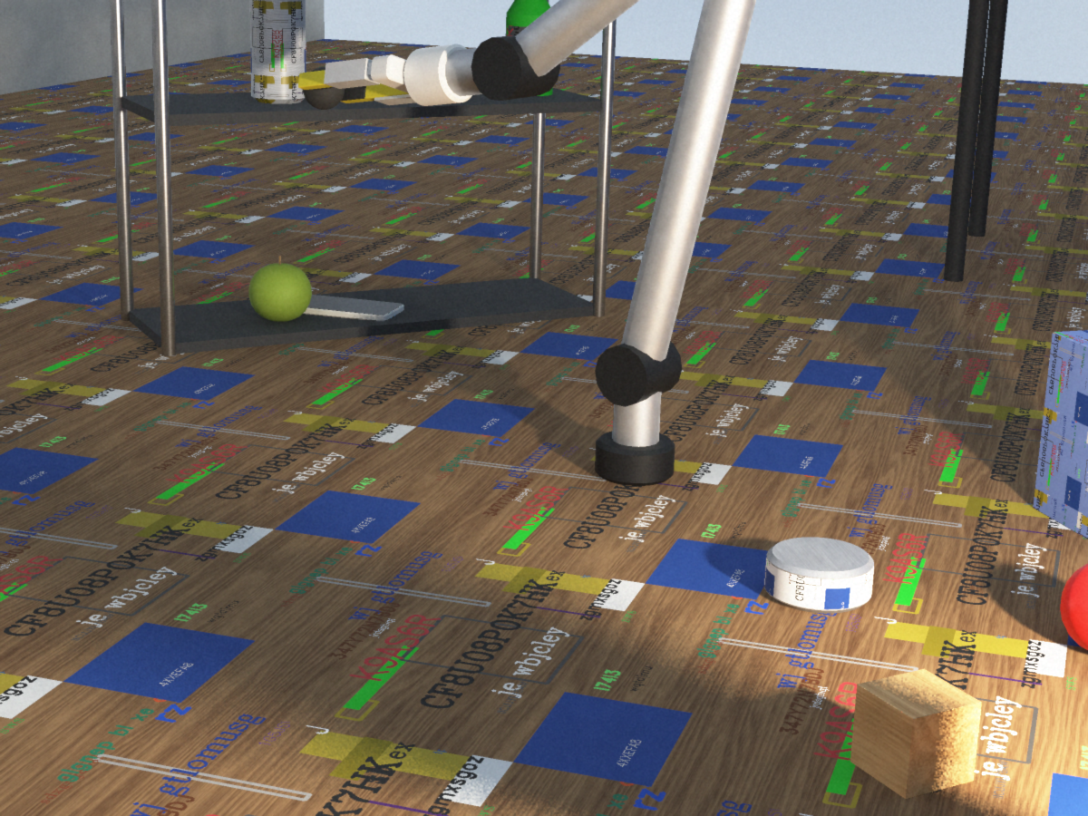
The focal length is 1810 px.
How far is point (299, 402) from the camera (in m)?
1.942
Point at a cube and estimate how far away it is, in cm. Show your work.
Position in the image: (915, 733)
Edge pixels: (854, 728), (976, 739)
Size in the image = √((976 - 854)² + (739 - 728)²) = 122 px
Actual size ≈ 7.7 cm
Depth = focal length × actual size / size in the image = 1810 × 7.7 / 122 = 114.2 cm
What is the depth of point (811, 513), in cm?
164.5
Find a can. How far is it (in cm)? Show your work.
Position in the image: (819, 575)
Edge pixels: (765, 571), (872, 579)
Size in the image = √((872 - 765)² + (579 - 571)²) = 107 px
Actual size ≈ 8.4 cm
Depth = focal length × actual size / size in the image = 1810 × 8.4 / 107 = 142.1 cm
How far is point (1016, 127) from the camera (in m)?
4.382
